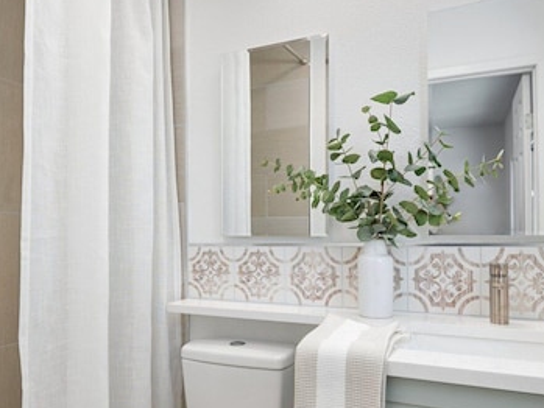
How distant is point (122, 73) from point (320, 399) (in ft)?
4.06

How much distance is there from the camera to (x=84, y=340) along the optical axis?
131 centimetres

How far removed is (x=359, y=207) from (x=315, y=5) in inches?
30.1

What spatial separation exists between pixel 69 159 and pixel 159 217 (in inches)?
18.7

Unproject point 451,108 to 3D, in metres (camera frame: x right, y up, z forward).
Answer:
(0.54, 0.29, 1.49)

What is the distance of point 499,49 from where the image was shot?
4.79ft

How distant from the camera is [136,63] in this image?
1.65 m

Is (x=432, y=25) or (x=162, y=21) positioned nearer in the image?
(x=432, y=25)

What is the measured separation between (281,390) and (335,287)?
40cm

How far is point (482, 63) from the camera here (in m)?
1.47

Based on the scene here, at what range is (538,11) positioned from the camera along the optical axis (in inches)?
56.2

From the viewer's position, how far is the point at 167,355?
1.70m

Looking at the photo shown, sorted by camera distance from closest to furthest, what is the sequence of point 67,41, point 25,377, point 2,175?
point 25,377, point 67,41, point 2,175

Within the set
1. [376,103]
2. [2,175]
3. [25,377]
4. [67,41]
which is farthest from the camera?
[2,175]

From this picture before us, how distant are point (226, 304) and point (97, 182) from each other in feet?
2.06

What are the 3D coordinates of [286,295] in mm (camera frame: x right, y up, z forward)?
(47, -330, 1676)

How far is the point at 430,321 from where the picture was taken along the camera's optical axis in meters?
1.33

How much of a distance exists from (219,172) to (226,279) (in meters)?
0.42

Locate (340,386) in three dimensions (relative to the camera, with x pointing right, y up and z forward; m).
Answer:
(0.14, -0.39, 0.99)

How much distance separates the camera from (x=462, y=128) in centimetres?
147

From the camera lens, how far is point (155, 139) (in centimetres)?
174

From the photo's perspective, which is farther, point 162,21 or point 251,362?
point 162,21

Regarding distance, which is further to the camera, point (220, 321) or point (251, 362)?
point (220, 321)
